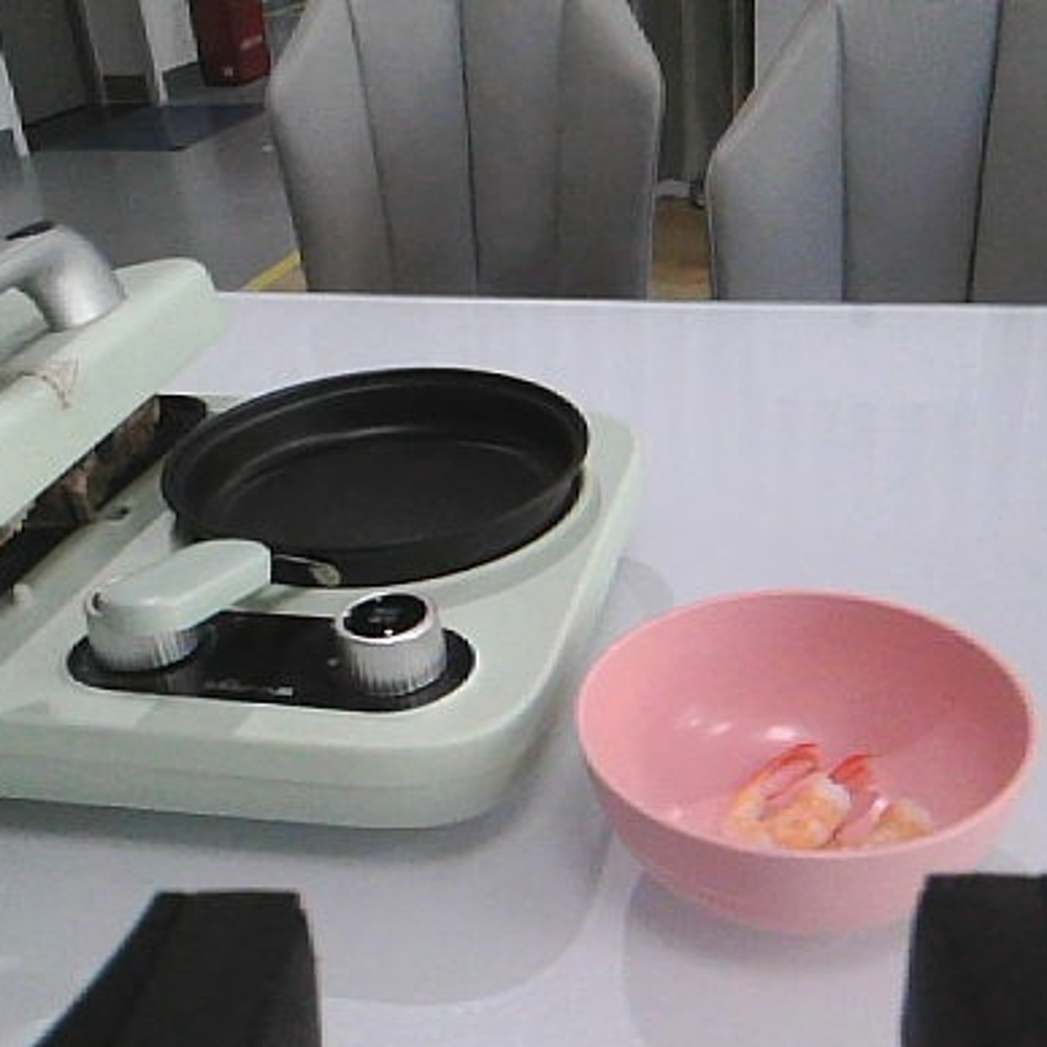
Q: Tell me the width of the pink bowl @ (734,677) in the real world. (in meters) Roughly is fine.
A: 0.12 m
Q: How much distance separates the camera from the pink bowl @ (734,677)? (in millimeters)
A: 439 mm
